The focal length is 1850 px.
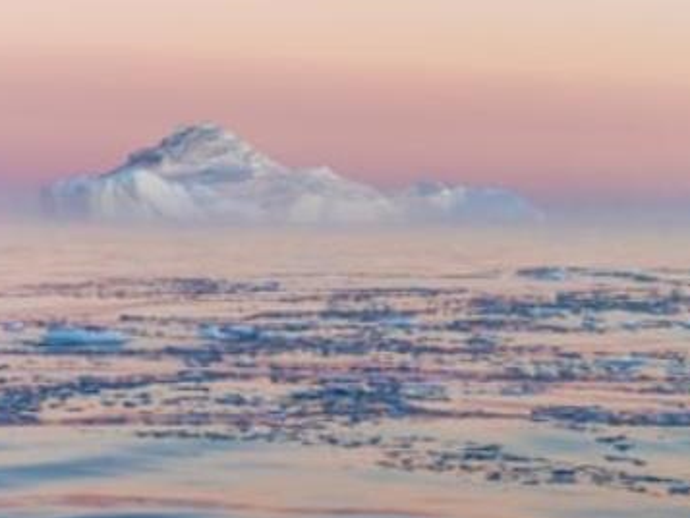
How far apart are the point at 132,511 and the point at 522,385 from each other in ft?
28.2

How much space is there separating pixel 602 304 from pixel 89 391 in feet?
55.0

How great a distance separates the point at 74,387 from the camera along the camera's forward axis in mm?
22106

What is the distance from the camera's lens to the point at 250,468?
16.8 metres

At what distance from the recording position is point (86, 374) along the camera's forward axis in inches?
925

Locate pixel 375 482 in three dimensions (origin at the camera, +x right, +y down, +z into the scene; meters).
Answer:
(0.27, 1.94, 16.12)

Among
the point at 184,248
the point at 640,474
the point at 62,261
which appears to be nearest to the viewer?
the point at 640,474

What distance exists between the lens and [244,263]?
55.0 meters

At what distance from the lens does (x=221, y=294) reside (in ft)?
127

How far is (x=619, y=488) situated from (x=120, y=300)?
21871 mm

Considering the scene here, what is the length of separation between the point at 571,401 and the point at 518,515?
21.8 feet

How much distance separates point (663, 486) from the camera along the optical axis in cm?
1595

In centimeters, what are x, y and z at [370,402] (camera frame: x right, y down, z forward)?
(28, 162, 2087)

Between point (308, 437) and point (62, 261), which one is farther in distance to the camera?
point (62, 261)

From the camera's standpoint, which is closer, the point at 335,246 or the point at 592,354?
the point at 592,354

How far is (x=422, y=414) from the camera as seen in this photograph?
20.1 meters

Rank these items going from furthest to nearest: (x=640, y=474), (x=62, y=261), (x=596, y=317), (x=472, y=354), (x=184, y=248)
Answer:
(x=184, y=248) > (x=62, y=261) > (x=596, y=317) > (x=472, y=354) > (x=640, y=474)

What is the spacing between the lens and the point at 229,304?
35.8 metres

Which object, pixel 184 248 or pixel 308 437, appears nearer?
pixel 308 437

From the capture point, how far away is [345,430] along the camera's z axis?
1891cm

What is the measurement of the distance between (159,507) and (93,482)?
4.01 feet

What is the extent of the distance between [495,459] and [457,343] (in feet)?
35.1

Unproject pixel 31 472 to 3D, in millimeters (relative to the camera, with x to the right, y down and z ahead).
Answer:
(-2796, 1907, 16580)
